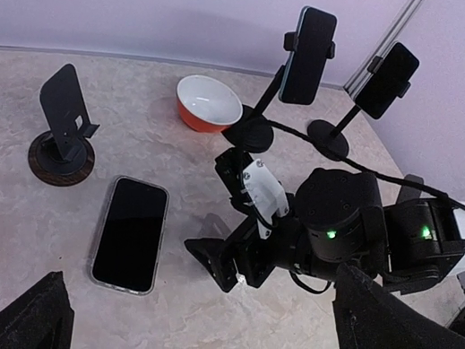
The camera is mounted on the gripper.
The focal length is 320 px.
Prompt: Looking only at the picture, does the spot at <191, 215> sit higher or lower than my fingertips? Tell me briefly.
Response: The spot at <191, 215> is higher in the picture.

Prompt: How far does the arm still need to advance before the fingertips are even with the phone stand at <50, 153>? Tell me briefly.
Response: The phone stand at <50, 153>: 277 millimetres.

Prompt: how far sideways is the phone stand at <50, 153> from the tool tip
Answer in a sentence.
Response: My estimate is 196 millimetres to the left.

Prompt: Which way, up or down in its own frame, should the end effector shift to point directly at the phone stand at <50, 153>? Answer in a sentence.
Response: Move the gripper down.

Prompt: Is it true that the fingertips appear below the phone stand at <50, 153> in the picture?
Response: Yes.

